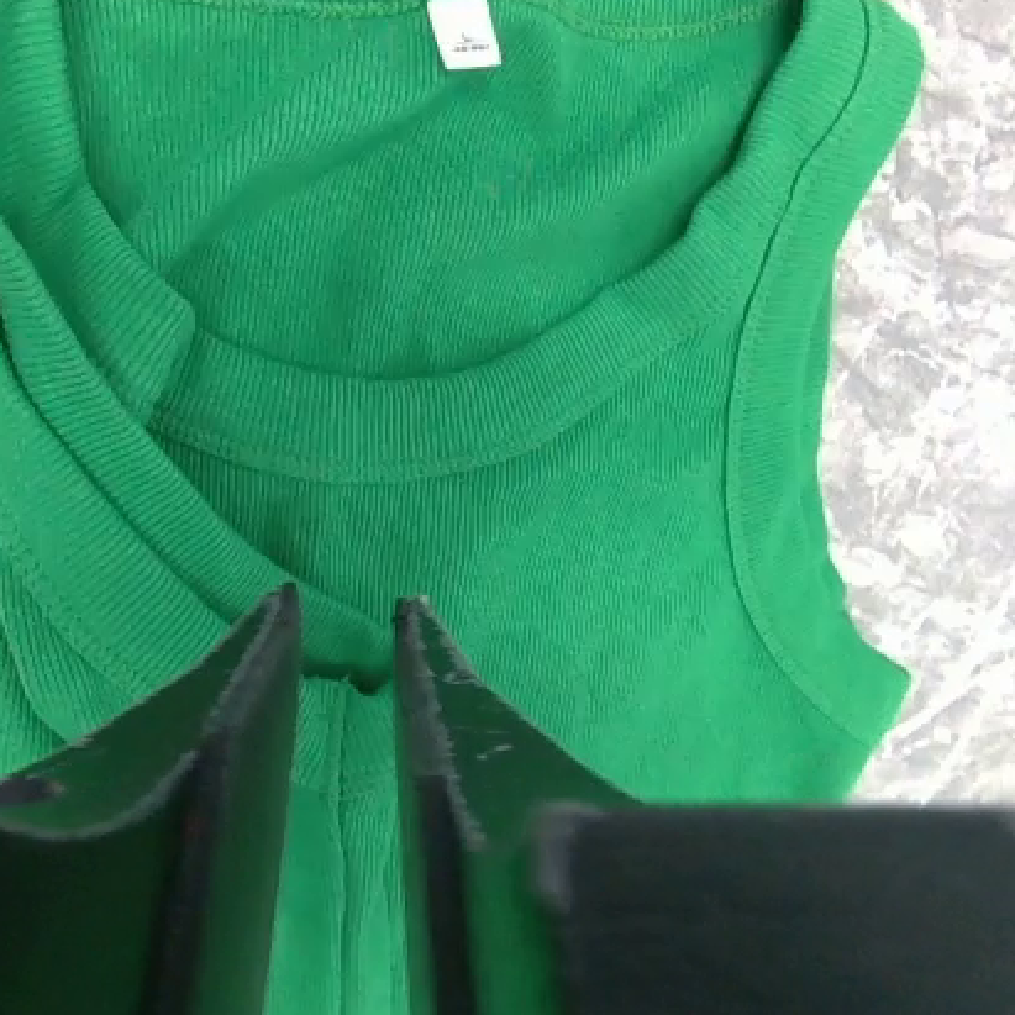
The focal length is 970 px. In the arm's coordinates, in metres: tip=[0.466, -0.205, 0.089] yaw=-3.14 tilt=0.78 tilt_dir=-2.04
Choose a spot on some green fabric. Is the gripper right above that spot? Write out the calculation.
Green fabric: at (346, 317)
Spot straight below the gripper: (248, 539)
Error right in the picture ≈ 0.026 m
Error up in the picture ≈ 0.044 m
Picture right, in the arm's axes = (cos(yaw), sin(yaw)) = (cos(-3.14), sin(-3.14)) = (-1.000, -0.002)
Picture up, in the arm's axes = (-sin(yaw), cos(yaw)) = (0.002, -1.000)
Move = error right × picture right + error up × picture up = 0.026 × (-1.000, -0.002) + 0.044 × (0.002, -1.000) = (-0.026, -0.044) m
New position = tip + move = (0.466, -0.205) + (-0.026, -0.044) = (0.440, -0.249) m
Length of the move = √((-0.026)² + (-0.044)²) = 0.051 m
Lined up (within 0.02 m)? 0.051 ≥ 0.02, so no
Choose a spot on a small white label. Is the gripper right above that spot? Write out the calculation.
Small white label: at (463, 16)
Spot straight below the gripper: (248, 539)
Error right in the picture ≈ 0.048 m
Error up in the picture ≈ 0.106 m
Picture right, in the arm's axes = (cos(yaw), sin(yaw)) = (cos(-3.14), sin(-3.14)) = (-1.000, -0.002)
Picture up, in the arm's axes = (-sin(yaw), cos(yaw)) = (0.002, -1.000)
Move = error right × picture right + error up × picture up = 0.048 × (-1.000, -0.002) + 0.106 × (0.002, -1.000) = (-0.048, -0.106) m
New position = tip + move = (0.466, -0.205) + (-0.048, -0.106) = (0.418, -0.311) m
Length of the move = √((-0.048)² + (-0.106)²) = 0.116 m
Lined up (within 0.02 m)? 0.116 ≥ 0.02, so no
